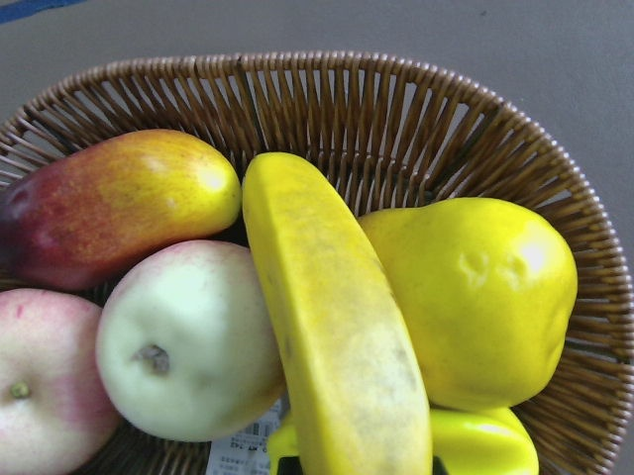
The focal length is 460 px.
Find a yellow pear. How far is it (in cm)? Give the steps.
Position in the image: (466, 296)
Opposite edges: (451, 200), (528, 398)
Span in the image = √((528 - 451)² + (398 - 200)²) = 212 px
True span ≈ 7.1 cm
Distance from the camera = focal length · true span / span in the image = 460 · 7.1 / 212 = 15.4 cm
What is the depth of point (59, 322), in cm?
18.9
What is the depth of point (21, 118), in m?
0.215
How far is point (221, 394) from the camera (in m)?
0.162
